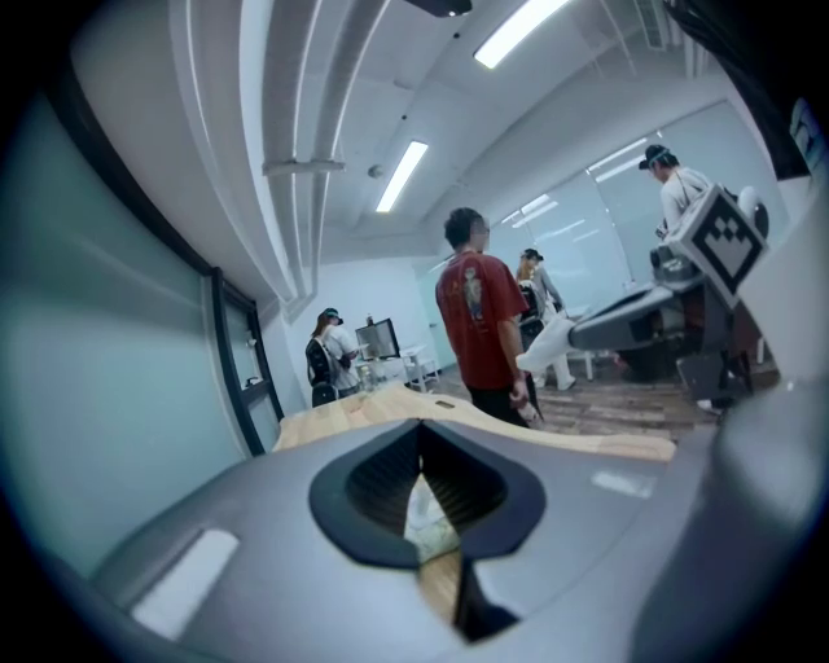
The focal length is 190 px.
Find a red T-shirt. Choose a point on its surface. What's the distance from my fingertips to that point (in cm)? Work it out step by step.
Where the fingertips would meet: pixel (430, 415), depth ~ 11.0 cm
Red T-shirt: pixel (479, 293), depth ~ 79.1 cm
Ahead = object depth - fingertip depth = 79.1 - 11.0 = 68.1 cm
Right of the fingertips ~ 25.3 cm
Down from the fingertips ~ -18.9 cm
Distance = sqrt(ahead**2 + right**2 + down**2) = sqrt(68.1**2 + 25.3**2 + (-18.9)**2) = 75.1 cm
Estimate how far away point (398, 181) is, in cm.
213.3
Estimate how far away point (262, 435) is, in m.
1.224
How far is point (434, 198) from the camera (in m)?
3.594
